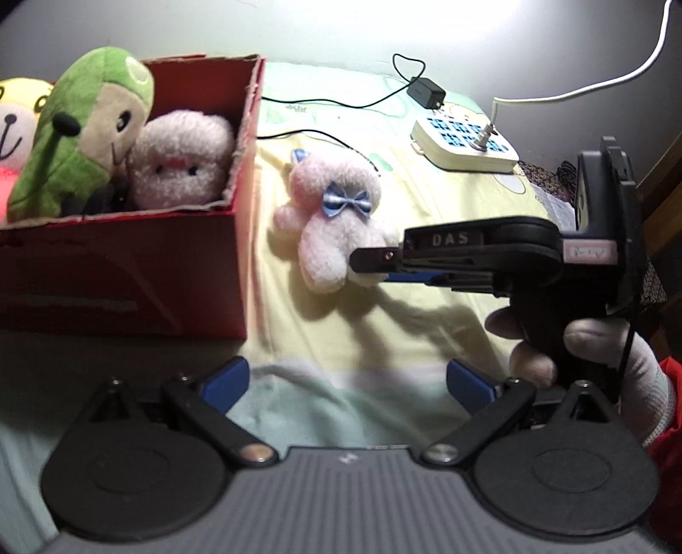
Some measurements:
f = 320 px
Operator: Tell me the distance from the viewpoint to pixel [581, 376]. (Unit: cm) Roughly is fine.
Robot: It's about 14 cm away.
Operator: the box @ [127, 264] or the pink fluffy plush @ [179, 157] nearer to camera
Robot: The box is closer to the camera.
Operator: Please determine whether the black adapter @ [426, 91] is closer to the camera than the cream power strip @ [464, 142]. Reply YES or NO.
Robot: NO
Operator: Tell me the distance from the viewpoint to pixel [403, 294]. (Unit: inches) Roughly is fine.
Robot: Pixel [403, 294] sits about 11 in away.
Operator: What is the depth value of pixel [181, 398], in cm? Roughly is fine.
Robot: Its depth is about 8 cm.
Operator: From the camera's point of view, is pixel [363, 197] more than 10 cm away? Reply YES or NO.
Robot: YES
